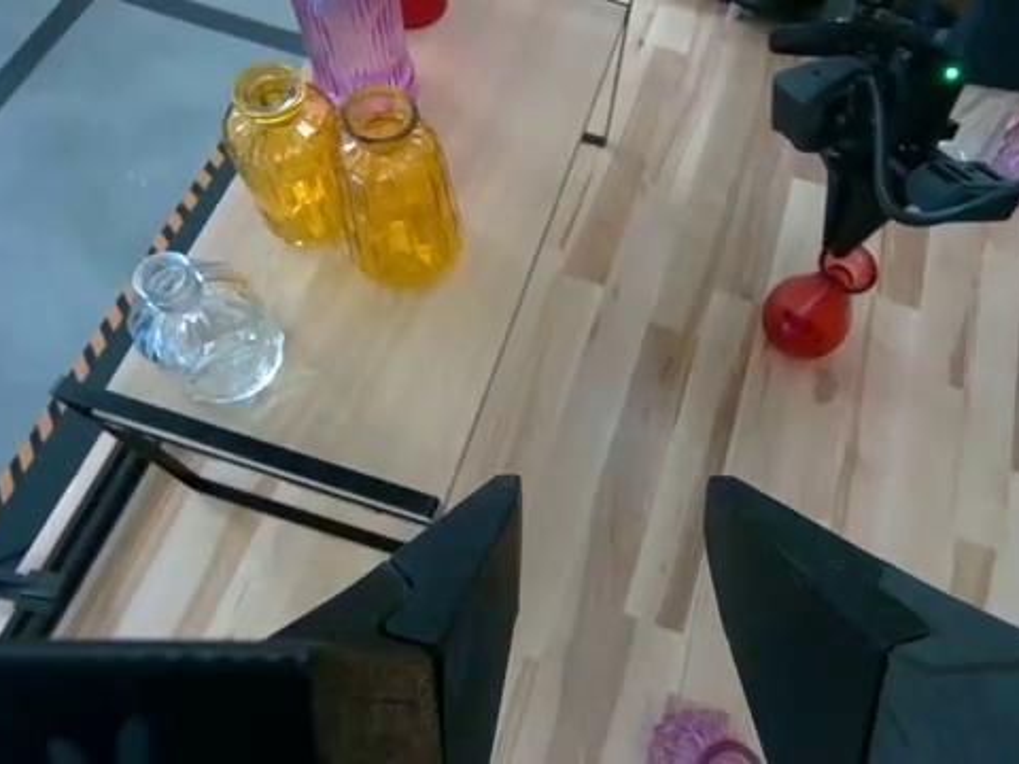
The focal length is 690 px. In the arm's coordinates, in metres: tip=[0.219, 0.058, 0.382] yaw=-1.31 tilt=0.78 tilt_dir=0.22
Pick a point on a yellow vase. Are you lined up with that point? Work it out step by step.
Yellow vase: pixel (281, 130)
Spot straight below the gripper: (556, 658)
Offset right in the image ≈ -0.142 m
Offset up in the image ≈ 0.231 m
Image right, in the arm's axes = (cos(yaw), sin(yaw)) = (cos(-1.31), sin(-1.31)) = (0.258, -0.966)
Image up, in the arm's axes = (-sin(yaw), cos(yaw)) = (0.966, 0.258)
Move = offset right × image right + offset up × image up = -0.142 × (0.258, -0.966) + 0.231 × (0.966, 0.258) = (0.187, 0.197) m
Target = tip + move = (0.219, 0.058) + (0.187, 0.197) = (0.406, 0.255) m
Length of the move = √(0.187² + 0.197²) = 0.272 m
Lined up (within 0.02 m)? 0.272 ≥ 0.02, so no
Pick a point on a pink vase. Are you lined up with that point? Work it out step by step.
Pink vase: pixel (366, 64)
Spot straight below the gripper: (556, 658)
Offset right in the image ≈ -0.120 m
Offset up in the image ≈ 0.323 m
Image right, in the arm's axes = (cos(yaw), sin(yaw)) = (cos(-1.31), sin(-1.31)) = (0.258, -0.966)
Image up, in the arm's axes = (-sin(yaw), cos(yaw)) = (0.966, 0.258)
Move = offset right × image right + offset up × image up = -0.120 × (0.258, -0.966) + 0.323 × (0.966, 0.258) = (0.281, 0.199) m
Target = tip + move = (0.219, 0.058) + (0.281, 0.199) = (0.500, 0.257) m
Length of the move = √(0.281² + 0.199²) = 0.344 m
Lined up (within 0.02 m)? 0.344 ≥ 0.02, so no
